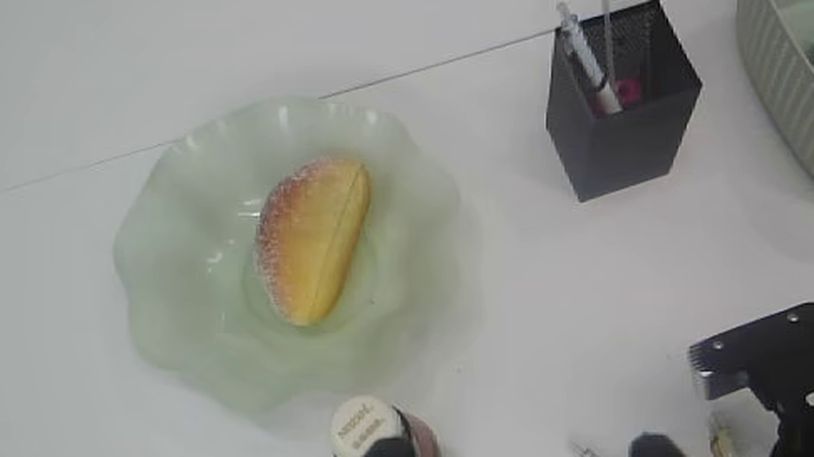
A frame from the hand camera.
[request] Planning a pinch grasp on the plate: how wide is it? (Unit: inches) Round it.
[reply] 8
[request] Find the distance between the plate and the camera. (Unit: inches) Round it.
[reply] 21
[request] depth of the pen holder
(Unit: inches) Round it.
[reply] 21
